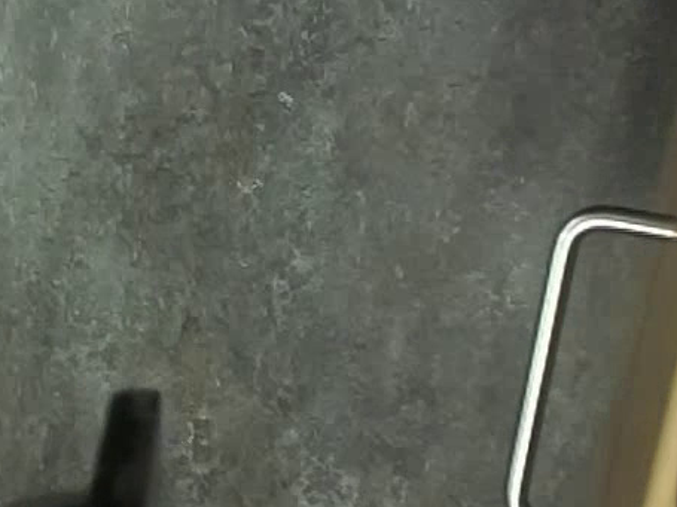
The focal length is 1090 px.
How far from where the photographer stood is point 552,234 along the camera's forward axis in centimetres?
112.0

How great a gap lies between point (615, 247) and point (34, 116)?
642 mm

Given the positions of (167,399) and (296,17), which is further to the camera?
(167,399)

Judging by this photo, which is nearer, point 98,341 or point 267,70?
point 267,70

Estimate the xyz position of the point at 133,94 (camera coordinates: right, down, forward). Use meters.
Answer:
(-0.227, -0.176, 1.191)

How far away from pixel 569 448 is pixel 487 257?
0.709 ft

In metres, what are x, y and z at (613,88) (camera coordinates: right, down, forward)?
(0.257, -0.156, 1.081)

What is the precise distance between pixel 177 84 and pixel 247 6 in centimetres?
11.3

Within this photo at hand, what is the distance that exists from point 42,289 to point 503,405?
0.54m

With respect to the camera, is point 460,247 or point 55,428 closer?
point 460,247

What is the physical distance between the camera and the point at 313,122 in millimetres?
1154

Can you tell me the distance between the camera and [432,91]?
3.675 feet

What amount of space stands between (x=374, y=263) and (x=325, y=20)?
258 mm

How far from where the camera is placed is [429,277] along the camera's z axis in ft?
3.80

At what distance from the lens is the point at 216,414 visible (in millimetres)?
1245

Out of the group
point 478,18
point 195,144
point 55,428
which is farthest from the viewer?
point 55,428

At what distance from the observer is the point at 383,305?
117.6 centimetres

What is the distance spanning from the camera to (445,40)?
110.7 cm

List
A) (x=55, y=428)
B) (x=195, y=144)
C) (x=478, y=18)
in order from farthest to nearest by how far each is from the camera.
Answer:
(x=55, y=428), (x=195, y=144), (x=478, y=18)

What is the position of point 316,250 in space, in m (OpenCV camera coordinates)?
(-0.026, -0.003, 1.180)

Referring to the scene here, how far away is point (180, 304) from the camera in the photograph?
122.8 cm

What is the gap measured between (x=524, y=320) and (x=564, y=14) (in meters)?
0.30

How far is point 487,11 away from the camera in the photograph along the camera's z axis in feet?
3.58
